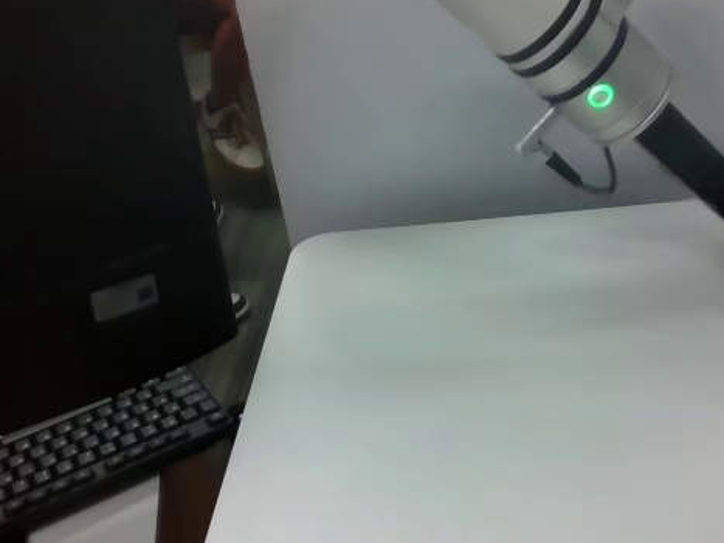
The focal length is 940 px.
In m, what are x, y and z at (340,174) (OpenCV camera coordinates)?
(-0.017, -0.076, 0.740)

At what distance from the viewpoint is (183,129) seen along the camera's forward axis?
68.7 cm

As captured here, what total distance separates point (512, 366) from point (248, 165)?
1947mm

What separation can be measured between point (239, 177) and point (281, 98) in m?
1.757

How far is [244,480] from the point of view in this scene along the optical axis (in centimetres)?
50.0

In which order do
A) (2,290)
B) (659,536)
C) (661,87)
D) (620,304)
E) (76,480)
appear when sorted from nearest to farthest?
(659,536)
(661,87)
(620,304)
(2,290)
(76,480)

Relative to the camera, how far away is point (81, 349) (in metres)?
0.741

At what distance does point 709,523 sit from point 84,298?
0.478 meters

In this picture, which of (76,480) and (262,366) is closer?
(262,366)

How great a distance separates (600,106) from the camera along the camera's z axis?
19.71 inches

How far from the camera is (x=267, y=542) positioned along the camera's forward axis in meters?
0.459

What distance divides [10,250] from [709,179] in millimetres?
464

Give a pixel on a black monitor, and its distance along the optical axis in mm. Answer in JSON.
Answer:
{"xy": [45, 183], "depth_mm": 655}

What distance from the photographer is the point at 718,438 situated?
18.39 inches

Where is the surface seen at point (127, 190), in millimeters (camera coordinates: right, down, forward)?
(-167, -58, 685)

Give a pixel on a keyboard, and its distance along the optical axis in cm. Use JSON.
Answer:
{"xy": [61, 463], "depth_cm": 82.0}

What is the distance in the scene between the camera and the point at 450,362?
556 millimetres

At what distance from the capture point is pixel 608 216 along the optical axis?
670 millimetres

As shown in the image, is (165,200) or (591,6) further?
(165,200)
